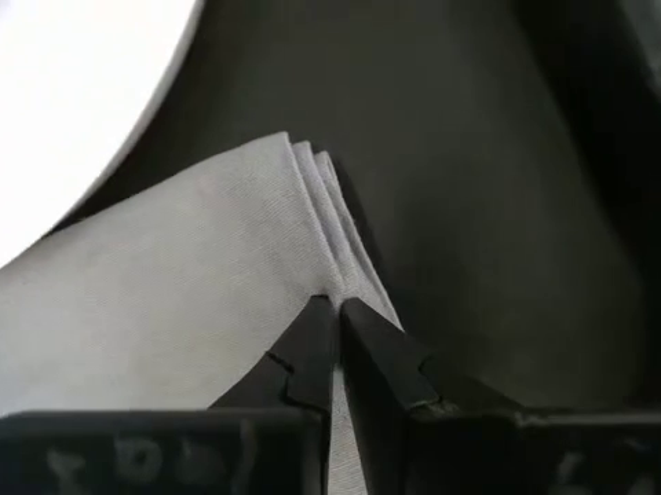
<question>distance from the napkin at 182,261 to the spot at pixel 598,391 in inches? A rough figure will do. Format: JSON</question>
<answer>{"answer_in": 4}</answer>
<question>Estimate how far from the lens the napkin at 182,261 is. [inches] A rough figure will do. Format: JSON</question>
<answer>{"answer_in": 5}</answer>
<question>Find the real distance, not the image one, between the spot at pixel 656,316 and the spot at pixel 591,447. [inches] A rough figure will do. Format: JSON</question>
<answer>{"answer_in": 4}</answer>
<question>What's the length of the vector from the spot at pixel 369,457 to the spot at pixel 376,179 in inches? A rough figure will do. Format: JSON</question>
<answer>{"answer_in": 3}</answer>
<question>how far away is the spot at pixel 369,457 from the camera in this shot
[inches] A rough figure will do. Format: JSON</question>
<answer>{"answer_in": 3}</answer>
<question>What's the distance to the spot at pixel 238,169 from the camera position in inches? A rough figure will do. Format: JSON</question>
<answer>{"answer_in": 5}</answer>
